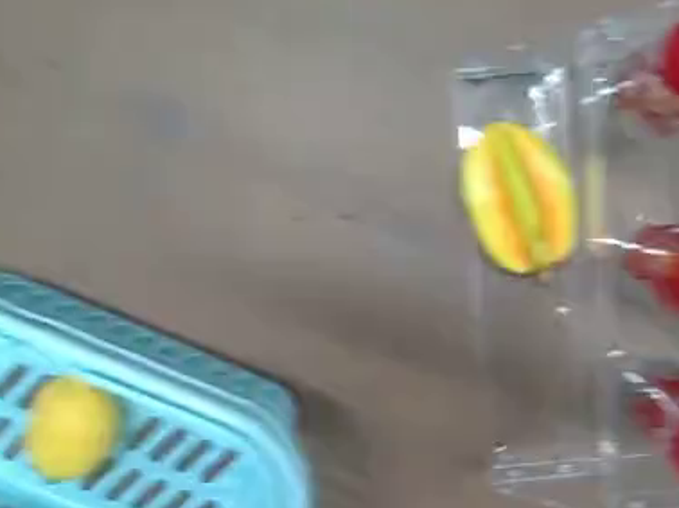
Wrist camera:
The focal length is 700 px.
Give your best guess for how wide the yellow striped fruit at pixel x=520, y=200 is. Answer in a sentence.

The width of the yellow striped fruit at pixel x=520, y=200 is 7.1 centimetres.

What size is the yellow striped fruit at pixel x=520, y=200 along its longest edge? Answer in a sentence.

Taking its longest dimension, the yellow striped fruit at pixel x=520, y=200 measures about 10.4 centimetres.

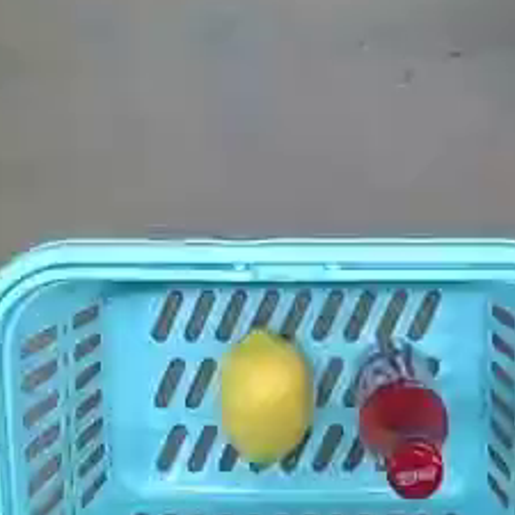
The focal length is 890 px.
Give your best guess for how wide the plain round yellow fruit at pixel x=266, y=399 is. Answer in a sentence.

The width of the plain round yellow fruit at pixel x=266, y=399 is 5.8 centimetres.

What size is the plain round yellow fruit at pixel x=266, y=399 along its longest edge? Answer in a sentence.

Taking its longest dimension, the plain round yellow fruit at pixel x=266, y=399 measures about 8.4 centimetres.

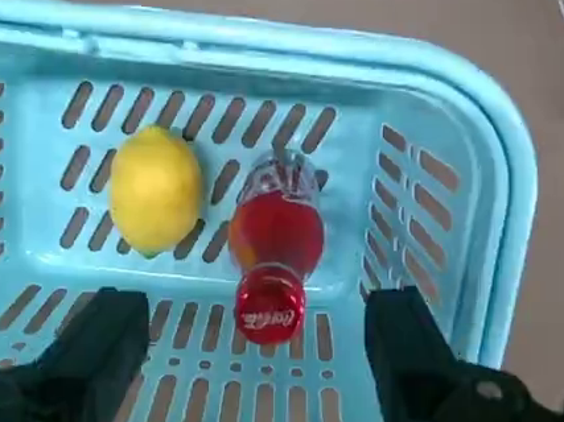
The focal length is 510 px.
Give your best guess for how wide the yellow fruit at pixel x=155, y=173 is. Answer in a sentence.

The width of the yellow fruit at pixel x=155, y=173 is 5.7 centimetres.

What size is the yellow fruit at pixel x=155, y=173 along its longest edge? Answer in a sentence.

Taking its longest dimension, the yellow fruit at pixel x=155, y=173 measures about 8.3 centimetres.

